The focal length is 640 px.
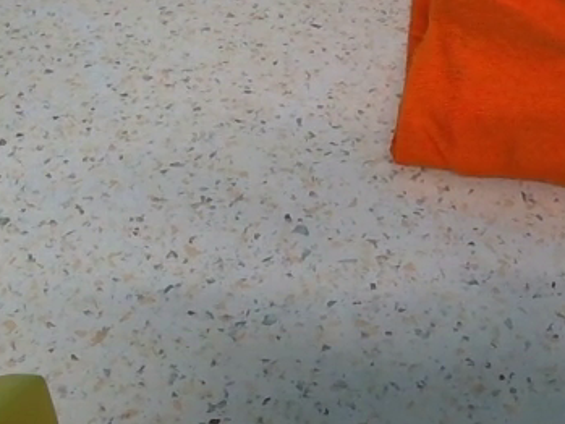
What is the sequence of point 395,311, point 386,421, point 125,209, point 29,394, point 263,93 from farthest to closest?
1. point 263,93
2. point 125,209
3. point 395,311
4. point 386,421
5. point 29,394

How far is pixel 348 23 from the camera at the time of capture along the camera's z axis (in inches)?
11.53

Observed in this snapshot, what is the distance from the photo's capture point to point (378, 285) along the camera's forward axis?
0.674ft

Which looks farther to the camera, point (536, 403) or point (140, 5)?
point (140, 5)

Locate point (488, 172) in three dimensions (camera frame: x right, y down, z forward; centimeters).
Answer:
(7.5, -1.4, 22.5)

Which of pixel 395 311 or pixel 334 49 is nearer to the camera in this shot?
pixel 395 311

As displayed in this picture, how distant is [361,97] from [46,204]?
127 mm

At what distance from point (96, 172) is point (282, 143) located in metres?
0.068

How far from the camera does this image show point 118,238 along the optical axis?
0.219 m

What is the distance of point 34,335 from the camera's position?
19.7 centimetres

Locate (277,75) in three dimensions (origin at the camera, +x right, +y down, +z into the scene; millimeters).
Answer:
(-2, -59, 270)

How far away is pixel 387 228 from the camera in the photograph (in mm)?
219

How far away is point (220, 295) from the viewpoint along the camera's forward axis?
205mm

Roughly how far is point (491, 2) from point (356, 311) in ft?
0.499

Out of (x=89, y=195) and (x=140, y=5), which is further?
(x=140, y=5)

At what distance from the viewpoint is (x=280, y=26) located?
29.2 cm

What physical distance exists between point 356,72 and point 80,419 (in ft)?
0.560

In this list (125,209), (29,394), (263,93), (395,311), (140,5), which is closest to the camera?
(29,394)

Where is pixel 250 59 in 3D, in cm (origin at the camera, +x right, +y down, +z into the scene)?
(-1.4, -6.7, 27.6)

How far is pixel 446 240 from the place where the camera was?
0.216 metres

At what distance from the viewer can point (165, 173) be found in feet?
0.774

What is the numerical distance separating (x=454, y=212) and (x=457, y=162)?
0.018 m

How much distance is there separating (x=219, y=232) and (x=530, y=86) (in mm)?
124
